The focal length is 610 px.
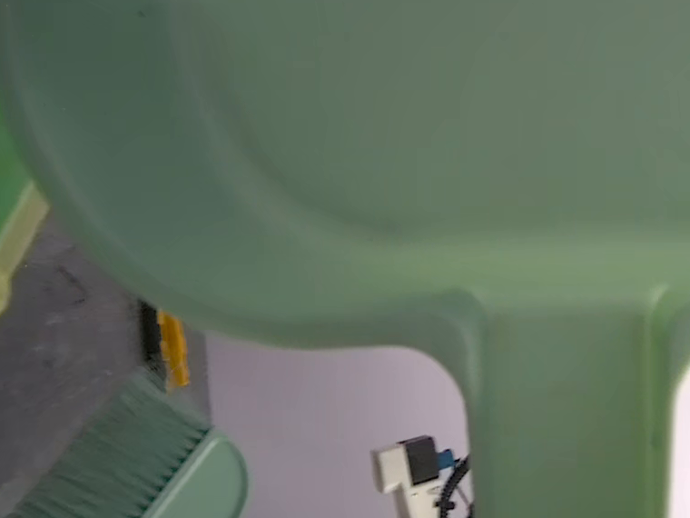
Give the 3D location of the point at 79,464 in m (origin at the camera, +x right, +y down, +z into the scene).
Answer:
(-0.158, 0.125, 0.472)

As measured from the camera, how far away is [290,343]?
0.086 m

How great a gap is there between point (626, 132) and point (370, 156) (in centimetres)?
4.4

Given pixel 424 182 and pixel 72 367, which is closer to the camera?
pixel 424 182

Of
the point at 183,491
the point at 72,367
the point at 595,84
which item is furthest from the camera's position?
the point at 72,367

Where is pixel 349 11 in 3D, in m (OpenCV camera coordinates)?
(0.002, -0.038, 0.107)

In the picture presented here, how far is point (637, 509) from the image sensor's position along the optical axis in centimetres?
6.9

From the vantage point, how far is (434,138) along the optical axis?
106 millimetres

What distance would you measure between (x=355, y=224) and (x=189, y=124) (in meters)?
0.029

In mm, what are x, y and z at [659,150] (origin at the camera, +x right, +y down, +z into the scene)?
(50, -17, 91)

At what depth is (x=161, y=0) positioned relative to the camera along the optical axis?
0.375ft

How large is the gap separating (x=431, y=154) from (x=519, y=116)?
0.016 meters

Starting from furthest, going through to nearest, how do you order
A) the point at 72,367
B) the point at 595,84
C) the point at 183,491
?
the point at 72,367
the point at 183,491
the point at 595,84

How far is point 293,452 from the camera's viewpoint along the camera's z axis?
89.8cm

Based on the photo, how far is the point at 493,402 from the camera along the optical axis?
75 millimetres

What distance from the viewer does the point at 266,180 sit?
11.6cm

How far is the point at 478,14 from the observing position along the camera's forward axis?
99 mm

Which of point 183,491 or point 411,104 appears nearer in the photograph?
point 411,104

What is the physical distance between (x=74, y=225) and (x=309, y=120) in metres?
0.037

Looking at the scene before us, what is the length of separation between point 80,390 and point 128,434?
16.5 cm

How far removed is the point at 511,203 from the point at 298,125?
38 millimetres

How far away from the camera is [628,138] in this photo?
0.304 ft

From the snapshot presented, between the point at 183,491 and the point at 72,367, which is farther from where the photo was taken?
the point at 72,367
